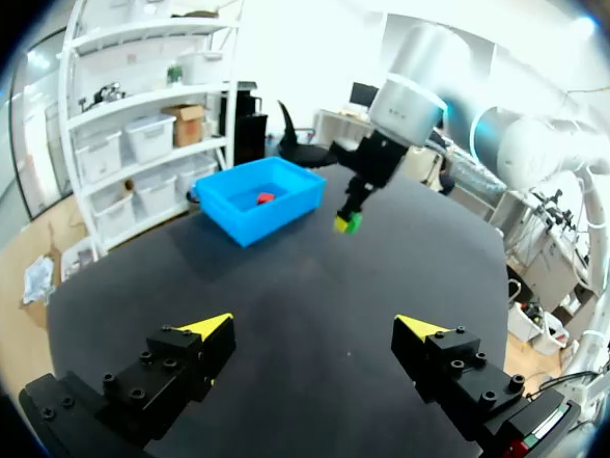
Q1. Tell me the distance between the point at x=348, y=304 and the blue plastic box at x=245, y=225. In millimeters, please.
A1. 204 mm

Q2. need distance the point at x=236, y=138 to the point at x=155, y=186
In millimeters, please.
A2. 764 mm

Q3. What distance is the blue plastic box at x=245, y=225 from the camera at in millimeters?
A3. 349 mm

